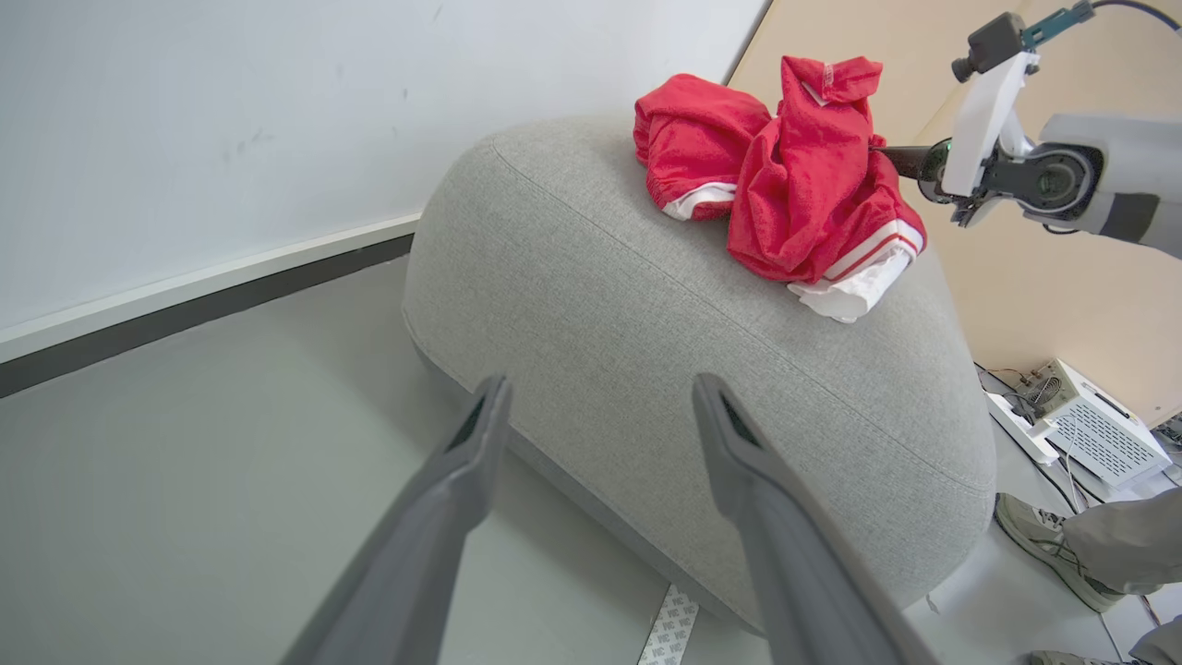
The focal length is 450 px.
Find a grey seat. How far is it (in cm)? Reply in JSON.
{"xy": [647, 304], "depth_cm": 34.5}
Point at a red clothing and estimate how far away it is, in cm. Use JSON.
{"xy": [793, 176], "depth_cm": 31.0}
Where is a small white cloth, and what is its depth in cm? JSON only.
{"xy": [845, 293], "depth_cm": 31.6}
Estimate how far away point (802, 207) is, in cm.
30.7
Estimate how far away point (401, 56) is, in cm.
51.2
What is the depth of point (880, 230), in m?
0.304
